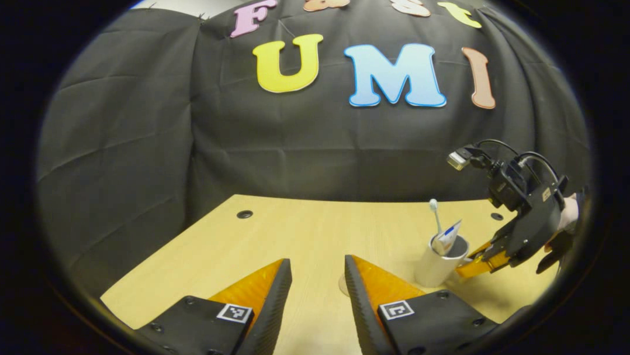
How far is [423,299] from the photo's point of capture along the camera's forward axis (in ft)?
0.197

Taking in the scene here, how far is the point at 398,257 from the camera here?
1.227 ft

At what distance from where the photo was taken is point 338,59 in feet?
2.297

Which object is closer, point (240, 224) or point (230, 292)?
point (230, 292)

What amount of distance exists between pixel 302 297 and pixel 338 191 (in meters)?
0.576

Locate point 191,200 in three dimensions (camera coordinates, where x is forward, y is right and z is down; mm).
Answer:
(1000, -781, 163)

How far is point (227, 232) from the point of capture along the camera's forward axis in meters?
0.508

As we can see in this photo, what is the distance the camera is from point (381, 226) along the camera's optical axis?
0.512 meters

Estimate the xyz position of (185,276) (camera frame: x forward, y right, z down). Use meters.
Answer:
(0.306, -0.309, 0.269)

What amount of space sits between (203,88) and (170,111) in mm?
251

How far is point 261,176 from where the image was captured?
2.873 ft

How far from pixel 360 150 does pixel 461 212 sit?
1.646ft

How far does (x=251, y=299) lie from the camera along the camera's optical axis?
79 millimetres

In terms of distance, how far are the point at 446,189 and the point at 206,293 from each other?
3.126 ft

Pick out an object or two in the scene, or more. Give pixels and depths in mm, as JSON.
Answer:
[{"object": "light wooden table", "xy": [290, 241], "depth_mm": 468}, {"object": "cup", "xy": [433, 269], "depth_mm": 253}]

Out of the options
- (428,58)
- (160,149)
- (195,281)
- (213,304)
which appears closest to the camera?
(213,304)

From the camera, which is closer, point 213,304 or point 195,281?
point 213,304

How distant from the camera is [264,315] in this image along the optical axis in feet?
0.208
